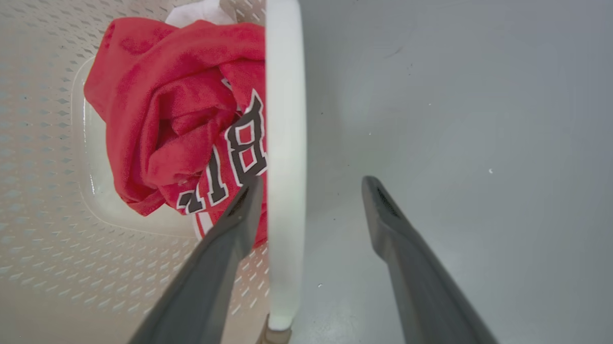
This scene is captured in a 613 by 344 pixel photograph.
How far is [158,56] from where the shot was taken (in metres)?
0.150

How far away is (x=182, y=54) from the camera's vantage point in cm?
14.6

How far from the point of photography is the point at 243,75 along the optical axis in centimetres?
15.6

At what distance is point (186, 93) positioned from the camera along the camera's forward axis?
15.6cm

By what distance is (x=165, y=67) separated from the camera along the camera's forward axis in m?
0.148

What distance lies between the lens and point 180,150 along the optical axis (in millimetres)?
163

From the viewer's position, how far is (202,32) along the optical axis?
0.483 ft
